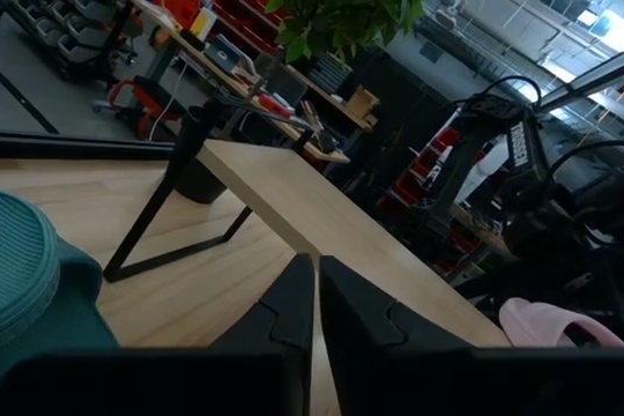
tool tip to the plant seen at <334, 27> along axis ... 38.5 cm
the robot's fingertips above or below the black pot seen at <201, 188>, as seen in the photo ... Below
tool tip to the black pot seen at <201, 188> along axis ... 39.7 cm
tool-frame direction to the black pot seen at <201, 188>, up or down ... Down
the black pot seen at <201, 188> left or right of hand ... Left
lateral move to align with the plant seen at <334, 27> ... 5.0 cm right
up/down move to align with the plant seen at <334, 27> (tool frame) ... 10.9 cm up
